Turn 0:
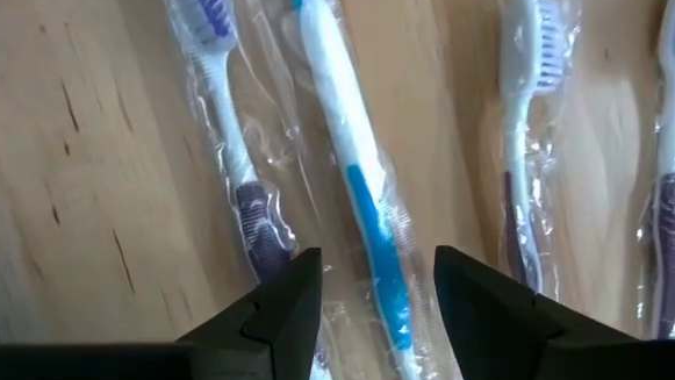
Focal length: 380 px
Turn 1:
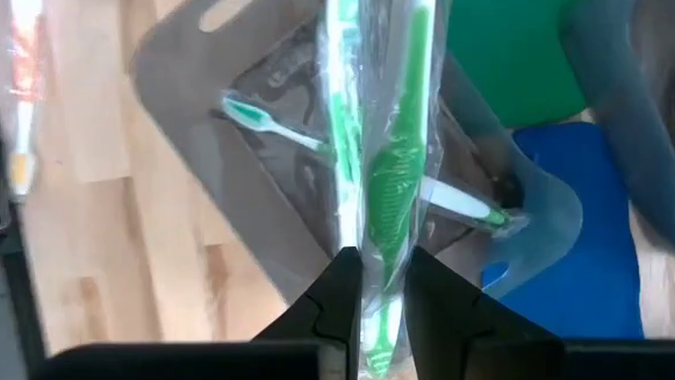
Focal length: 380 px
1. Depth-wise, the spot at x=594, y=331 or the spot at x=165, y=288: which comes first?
spot at x=594, y=331
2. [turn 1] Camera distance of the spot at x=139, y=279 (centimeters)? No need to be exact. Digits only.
28
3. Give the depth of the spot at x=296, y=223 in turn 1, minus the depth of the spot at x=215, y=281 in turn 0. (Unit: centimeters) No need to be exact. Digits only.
15
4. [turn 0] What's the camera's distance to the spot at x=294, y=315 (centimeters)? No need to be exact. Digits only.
7
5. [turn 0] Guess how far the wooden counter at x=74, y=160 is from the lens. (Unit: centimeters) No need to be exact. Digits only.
11
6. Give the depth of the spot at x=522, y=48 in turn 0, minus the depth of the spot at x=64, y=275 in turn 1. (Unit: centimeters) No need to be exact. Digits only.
-17
